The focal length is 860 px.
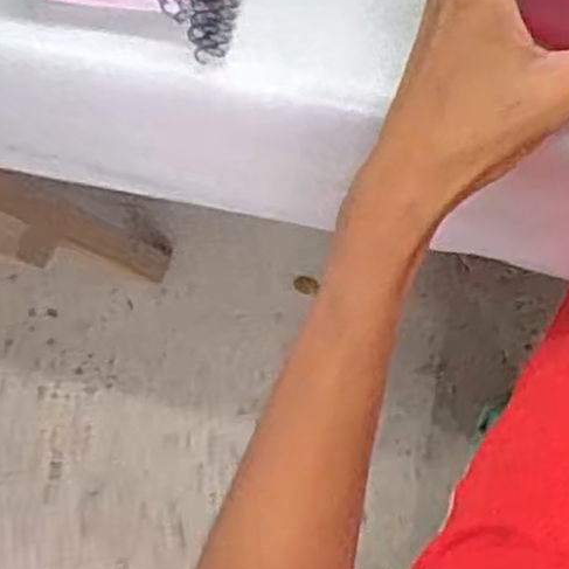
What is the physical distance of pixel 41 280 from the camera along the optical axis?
1.194m

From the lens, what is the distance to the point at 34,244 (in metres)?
1.082

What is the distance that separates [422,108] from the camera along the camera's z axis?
315 millimetres

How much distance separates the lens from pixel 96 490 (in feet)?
3.764

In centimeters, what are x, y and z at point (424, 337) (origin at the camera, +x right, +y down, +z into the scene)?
(18.6, 6.7, 112.7)

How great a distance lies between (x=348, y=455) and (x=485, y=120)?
5.33 inches

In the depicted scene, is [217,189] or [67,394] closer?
[217,189]

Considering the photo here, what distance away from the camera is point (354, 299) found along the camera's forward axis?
31.4cm

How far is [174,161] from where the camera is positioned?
52.0 centimetres

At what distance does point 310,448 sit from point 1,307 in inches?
37.50

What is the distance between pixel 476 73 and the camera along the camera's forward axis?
0.306 meters

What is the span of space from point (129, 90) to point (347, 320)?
20.5cm

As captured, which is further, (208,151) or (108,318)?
(108,318)

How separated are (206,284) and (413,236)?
0.866 metres

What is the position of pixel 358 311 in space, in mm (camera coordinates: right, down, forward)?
(28, 9, 316)

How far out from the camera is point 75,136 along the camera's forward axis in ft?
1.781

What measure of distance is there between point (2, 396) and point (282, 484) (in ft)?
3.049

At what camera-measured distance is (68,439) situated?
45.67 inches

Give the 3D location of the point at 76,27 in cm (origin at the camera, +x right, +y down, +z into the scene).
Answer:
(-9.5, -12.1, 41.1)

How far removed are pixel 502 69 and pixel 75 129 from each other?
304 mm
